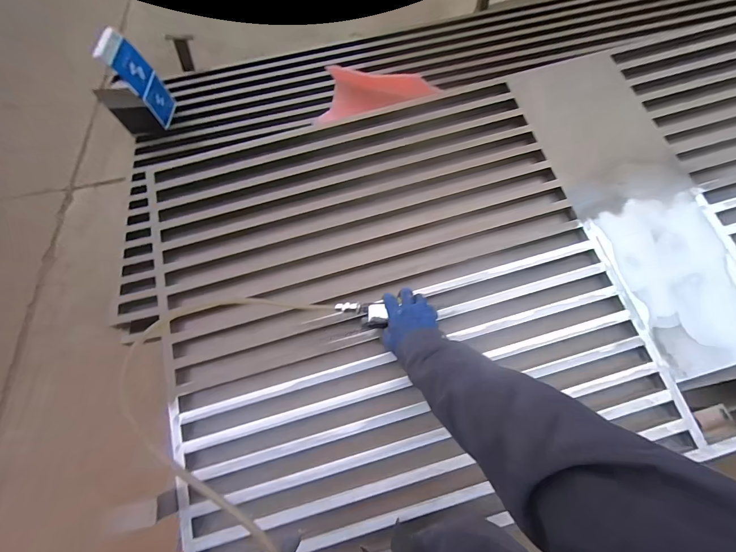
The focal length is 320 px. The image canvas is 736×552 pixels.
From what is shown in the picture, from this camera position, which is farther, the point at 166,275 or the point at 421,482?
the point at 166,275

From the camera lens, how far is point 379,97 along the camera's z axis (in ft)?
2.92

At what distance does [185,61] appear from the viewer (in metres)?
1.08

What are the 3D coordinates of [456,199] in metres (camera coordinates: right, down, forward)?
(0.253, -0.217, 0.910)

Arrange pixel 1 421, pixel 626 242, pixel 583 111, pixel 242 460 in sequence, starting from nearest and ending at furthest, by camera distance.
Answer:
1. pixel 242 460
2. pixel 626 242
3. pixel 583 111
4. pixel 1 421

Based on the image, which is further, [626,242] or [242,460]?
[626,242]

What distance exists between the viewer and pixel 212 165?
88.7cm

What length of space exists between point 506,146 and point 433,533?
0.86 m

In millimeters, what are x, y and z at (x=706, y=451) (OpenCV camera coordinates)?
(634, 329, 596)

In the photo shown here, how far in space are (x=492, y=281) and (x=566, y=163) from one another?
34.6cm

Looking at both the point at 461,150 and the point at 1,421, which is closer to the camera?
the point at 461,150

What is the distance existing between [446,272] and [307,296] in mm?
372

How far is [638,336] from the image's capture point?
663mm

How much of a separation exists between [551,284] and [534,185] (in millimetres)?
262

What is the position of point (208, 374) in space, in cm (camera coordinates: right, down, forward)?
(-34.9, 21.6, 69.5)

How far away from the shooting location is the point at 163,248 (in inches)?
29.63

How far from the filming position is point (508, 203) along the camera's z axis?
84.7 centimetres

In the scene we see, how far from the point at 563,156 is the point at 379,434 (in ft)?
2.54

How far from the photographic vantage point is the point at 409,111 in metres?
0.91

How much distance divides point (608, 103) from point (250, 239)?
38.31 inches

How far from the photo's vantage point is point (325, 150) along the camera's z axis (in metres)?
0.92

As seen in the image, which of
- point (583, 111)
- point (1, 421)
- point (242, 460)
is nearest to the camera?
point (242, 460)

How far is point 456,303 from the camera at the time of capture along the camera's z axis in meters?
0.73
